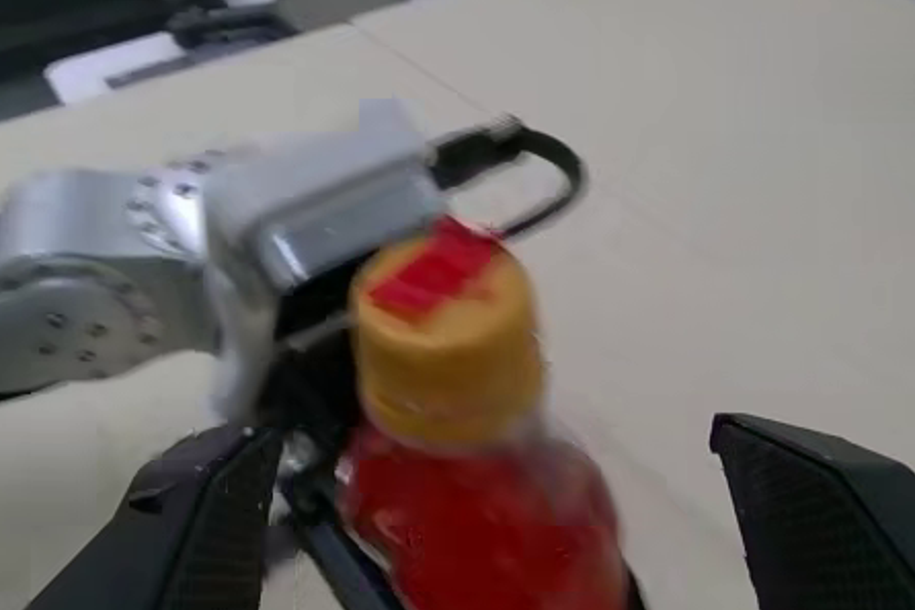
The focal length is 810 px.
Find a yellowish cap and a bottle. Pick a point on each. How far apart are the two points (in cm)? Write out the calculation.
Yellowish cap: at (450, 372), depth ≈ 11.9 cm
Bottle: at (487, 514), depth ≈ 13.8 cm
Gap in the image plane ≈ 2.5 cm
Depth gap = 13.8 − 11.9 = 1.9 cm
Distance = √(gap in the image plane² + depth gap²) = √(2.5² + 1.9²) = 3.1 cm
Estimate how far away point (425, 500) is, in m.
0.14
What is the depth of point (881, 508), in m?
0.07
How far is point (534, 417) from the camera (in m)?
0.14
